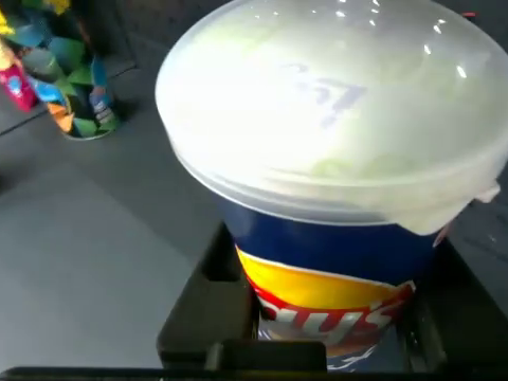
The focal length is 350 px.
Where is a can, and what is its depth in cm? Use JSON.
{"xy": [40, 30], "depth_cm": 27.6}
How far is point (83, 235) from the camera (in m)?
0.29
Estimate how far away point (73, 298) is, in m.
0.25
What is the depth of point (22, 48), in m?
0.28
